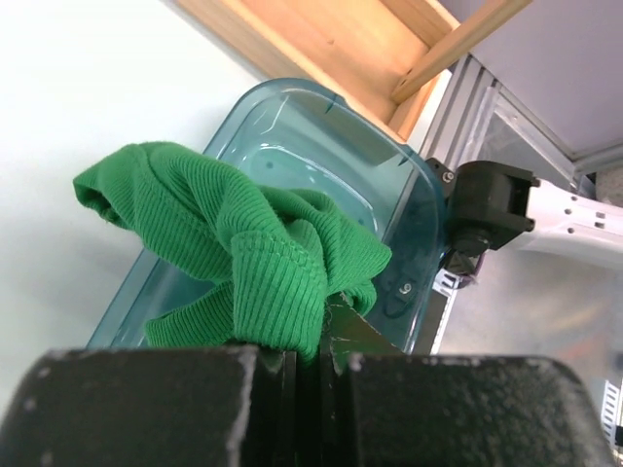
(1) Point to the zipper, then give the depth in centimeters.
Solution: Can't see any zipper
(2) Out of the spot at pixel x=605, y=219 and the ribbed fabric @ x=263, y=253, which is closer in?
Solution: The ribbed fabric @ x=263, y=253
